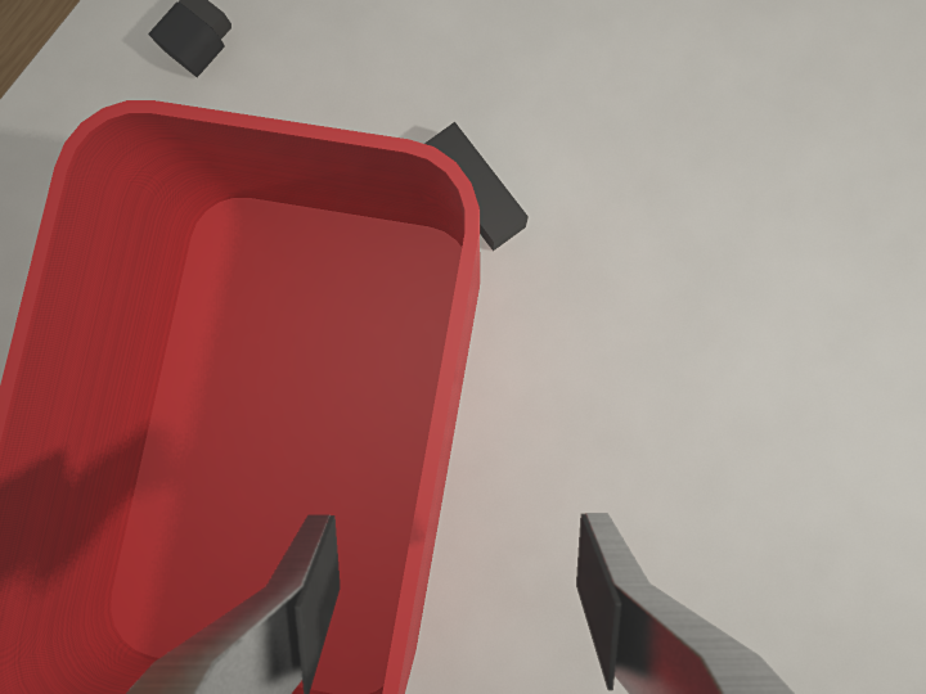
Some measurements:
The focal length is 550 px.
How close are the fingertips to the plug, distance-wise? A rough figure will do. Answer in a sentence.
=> The separation between the fingertips and the plug measures 29 cm.
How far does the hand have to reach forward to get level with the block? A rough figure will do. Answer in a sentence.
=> Counting only the direction the gripper points, the block is ahead of the jaw tips by 15 cm.
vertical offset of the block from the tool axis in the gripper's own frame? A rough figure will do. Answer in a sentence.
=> Aligning the fingers with the block, as seen in the wrist camera, takes a vertical move of 9 cm up.
